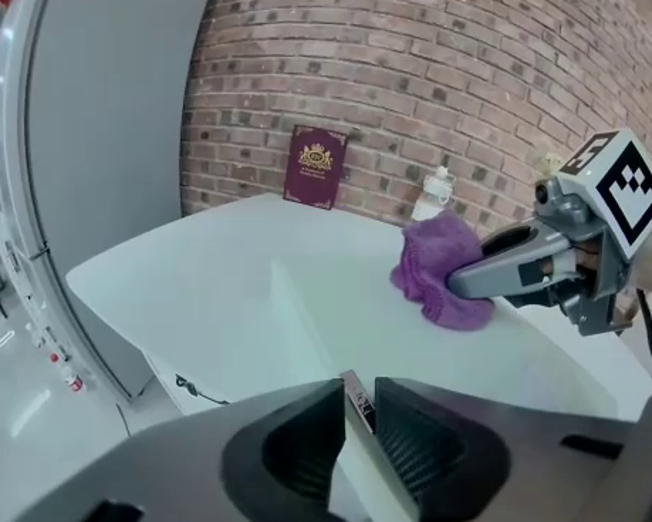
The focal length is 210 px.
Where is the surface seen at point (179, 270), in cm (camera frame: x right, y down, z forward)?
(-19.9, 1.1, 26.9)

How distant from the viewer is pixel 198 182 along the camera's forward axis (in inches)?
30.66

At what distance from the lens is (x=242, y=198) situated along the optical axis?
0.758m

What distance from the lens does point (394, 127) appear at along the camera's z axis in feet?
1.769

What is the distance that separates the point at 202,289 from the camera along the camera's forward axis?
0.806ft

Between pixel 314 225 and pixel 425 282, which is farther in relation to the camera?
pixel 314 225

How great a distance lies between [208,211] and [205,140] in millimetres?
426

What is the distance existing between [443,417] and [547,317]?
0.497 meters

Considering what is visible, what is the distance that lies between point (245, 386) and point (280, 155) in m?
0.674

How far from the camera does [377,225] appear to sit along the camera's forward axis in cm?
60.7

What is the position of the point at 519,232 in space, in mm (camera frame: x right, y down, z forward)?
(178, -30, 152)

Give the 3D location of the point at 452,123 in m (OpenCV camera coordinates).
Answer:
(0.341, -0.398, 0.486)

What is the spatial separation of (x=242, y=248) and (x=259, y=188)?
0.450m

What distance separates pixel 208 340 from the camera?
7.32 inches

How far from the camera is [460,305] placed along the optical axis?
0.163 metres

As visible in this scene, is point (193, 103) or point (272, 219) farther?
point (193, 103)

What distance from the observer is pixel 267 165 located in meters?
0.685

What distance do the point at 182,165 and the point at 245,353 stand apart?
0.900m

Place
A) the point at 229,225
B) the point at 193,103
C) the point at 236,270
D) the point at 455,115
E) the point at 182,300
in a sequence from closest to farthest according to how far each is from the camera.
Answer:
the point at 182,300 → the point at 236,270 → the point at 229,225 → the point at 455,115 → the point at 193,103

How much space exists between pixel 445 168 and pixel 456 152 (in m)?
0.085

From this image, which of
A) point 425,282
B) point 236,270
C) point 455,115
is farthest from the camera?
point 455,115

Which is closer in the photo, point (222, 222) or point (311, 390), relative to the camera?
point (311, 390)

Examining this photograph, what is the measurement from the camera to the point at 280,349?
19.2cm
